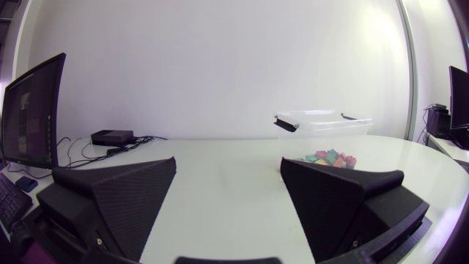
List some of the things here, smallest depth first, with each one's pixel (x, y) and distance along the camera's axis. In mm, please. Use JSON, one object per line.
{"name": "clear plastic storage box", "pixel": [324, 137], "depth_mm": 339}
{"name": "colorful toy block", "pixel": [311, 158], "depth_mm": 350}
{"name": "colorful toy block", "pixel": [321, 155], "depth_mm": 355}
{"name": "colorful toy block", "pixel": [330, 158], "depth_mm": 366}
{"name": "colorful toy block", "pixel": [350, 160], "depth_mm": 385}
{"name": "black router box", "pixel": [116, 138], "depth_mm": 674}

